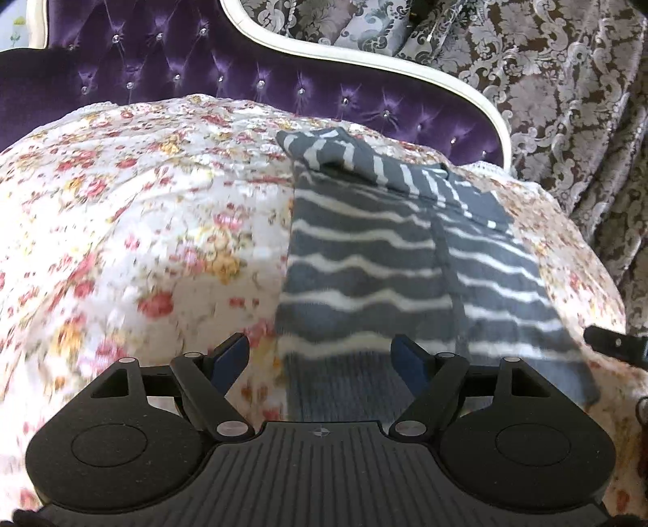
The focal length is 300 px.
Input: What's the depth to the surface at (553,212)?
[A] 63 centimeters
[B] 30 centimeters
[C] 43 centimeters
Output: [A] 63 centimeters
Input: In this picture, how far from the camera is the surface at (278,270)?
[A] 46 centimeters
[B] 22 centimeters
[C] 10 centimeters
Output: [B] 22 centimeters
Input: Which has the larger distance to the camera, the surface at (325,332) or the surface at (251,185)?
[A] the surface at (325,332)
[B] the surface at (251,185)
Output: [B] the surface at (251,185)
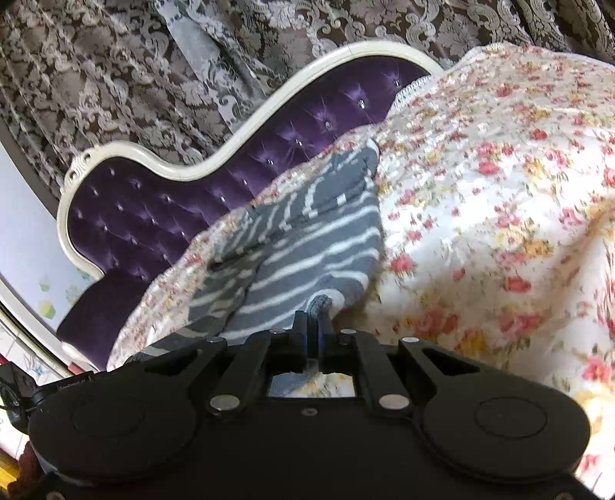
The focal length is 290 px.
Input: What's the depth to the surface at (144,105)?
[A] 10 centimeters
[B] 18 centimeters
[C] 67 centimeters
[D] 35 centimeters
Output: [C] 67 centimeters
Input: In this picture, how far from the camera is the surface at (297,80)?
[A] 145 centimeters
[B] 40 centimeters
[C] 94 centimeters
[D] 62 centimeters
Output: [D] 62 centimeters
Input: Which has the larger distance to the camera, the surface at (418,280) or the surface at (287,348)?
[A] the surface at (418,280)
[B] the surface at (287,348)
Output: [A] the surface at (418,280)
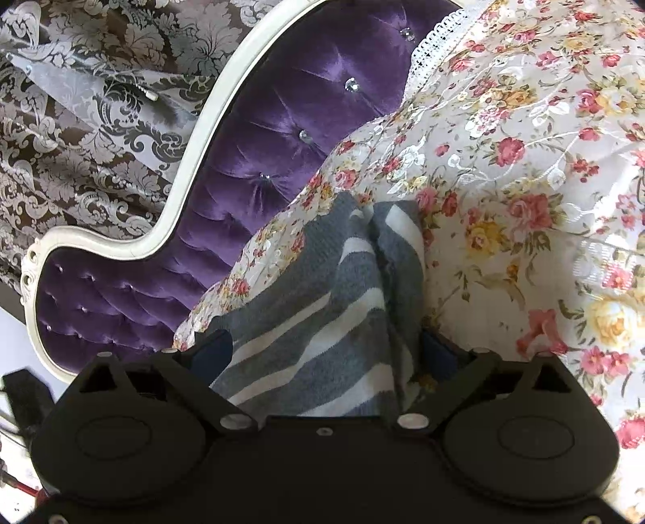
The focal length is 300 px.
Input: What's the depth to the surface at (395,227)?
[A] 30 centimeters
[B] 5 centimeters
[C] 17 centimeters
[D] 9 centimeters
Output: [C] 17 centimeters
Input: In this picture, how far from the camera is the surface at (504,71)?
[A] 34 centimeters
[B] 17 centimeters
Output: [B] 17 centimeters
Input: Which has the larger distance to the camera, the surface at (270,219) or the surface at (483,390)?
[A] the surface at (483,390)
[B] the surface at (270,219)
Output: [B] the surface at (270,219)
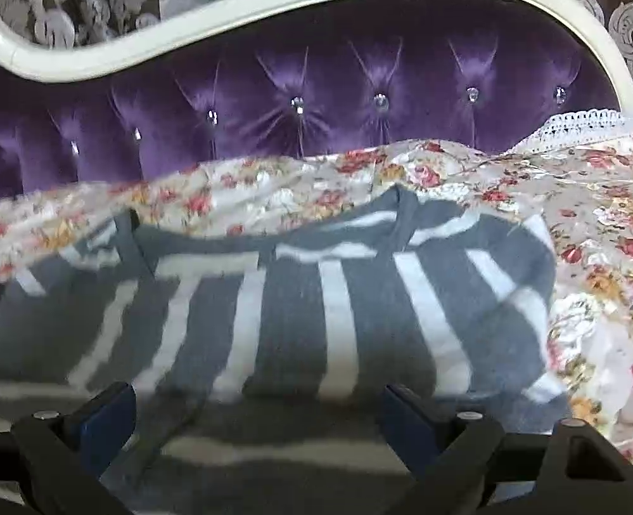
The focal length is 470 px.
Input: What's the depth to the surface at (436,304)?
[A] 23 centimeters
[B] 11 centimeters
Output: [A] 23 centimeters
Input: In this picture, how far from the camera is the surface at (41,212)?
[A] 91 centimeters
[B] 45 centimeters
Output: [B] 45 centimeters
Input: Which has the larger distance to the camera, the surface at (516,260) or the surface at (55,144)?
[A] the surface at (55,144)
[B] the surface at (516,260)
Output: [A] the surface at (55,144)
